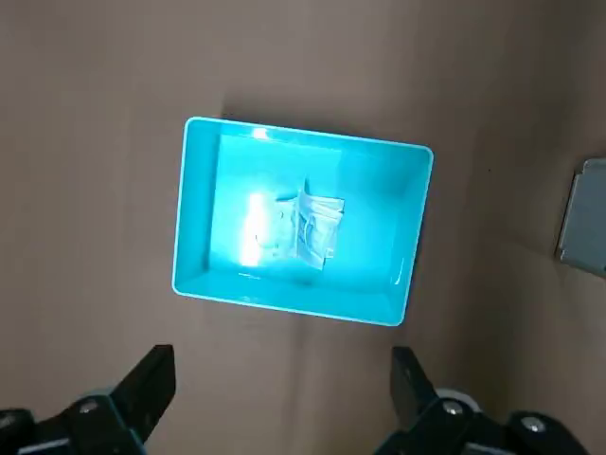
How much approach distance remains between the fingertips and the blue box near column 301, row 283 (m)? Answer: 0.436 metres.
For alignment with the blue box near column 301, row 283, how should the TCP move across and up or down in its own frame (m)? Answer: Left 0.004 metres; down 0.088 metres.
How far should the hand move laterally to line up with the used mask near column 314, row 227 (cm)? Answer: Right 1.7 centimetres.
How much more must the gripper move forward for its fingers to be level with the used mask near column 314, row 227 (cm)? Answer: 43.0 centimetres.
